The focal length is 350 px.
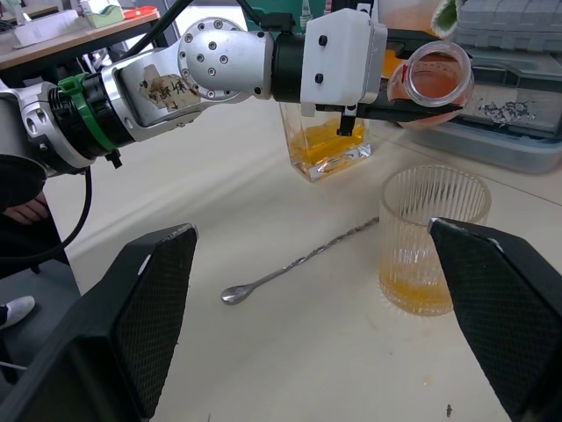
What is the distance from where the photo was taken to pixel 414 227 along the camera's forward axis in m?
0.206

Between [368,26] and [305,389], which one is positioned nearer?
[368,26]

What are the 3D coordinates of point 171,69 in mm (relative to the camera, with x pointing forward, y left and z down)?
(245, 78, -99)

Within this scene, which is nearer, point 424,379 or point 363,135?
point 424,379

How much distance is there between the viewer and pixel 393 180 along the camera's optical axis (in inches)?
9.24

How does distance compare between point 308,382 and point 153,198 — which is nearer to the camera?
point 308,382

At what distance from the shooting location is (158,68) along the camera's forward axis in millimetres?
245

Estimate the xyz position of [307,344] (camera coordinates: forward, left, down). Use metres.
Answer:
(0.255, -0.020, 0.101)

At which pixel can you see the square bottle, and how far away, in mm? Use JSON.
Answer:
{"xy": [325, 145], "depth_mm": 388}

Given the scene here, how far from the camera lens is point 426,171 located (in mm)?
244

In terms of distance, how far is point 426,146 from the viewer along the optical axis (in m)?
0.421

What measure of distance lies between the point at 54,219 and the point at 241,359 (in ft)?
1.063

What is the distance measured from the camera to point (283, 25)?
0.235 meters

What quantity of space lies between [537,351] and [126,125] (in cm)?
26.5

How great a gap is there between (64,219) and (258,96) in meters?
0.321

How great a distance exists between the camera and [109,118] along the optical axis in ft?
0.820

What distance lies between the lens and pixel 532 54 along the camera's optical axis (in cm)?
35.3

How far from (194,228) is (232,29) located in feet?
0.609
